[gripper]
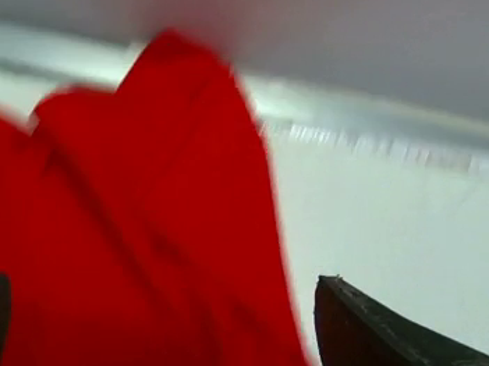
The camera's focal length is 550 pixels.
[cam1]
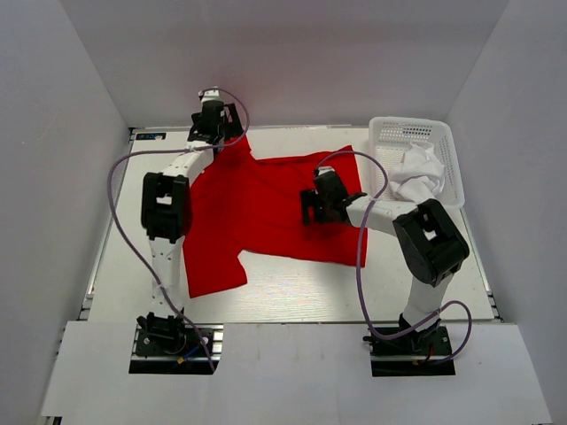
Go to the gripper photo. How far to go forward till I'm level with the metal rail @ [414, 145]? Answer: 5 inches
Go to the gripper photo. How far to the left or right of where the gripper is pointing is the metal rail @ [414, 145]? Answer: 5 inches right
